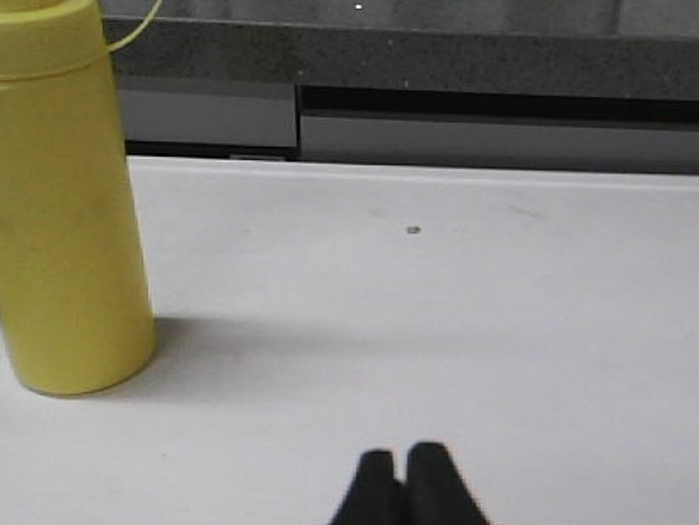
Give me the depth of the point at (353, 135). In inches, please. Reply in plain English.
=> From the lens, the point at (353, 135) is about 23 in away.
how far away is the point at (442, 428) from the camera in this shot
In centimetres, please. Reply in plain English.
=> The z-distance from the camera to the point at (442, 428) is 35 cm.
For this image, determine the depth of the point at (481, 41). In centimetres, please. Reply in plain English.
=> The camera sees the point at (481, 41) at a depth of 52 cm.
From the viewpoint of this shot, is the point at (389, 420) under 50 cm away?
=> Yes.
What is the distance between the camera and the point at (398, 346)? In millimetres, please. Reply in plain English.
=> The range from the camera to the point at (398, 346) is 405 mm.
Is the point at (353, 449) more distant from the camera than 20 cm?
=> Yes.
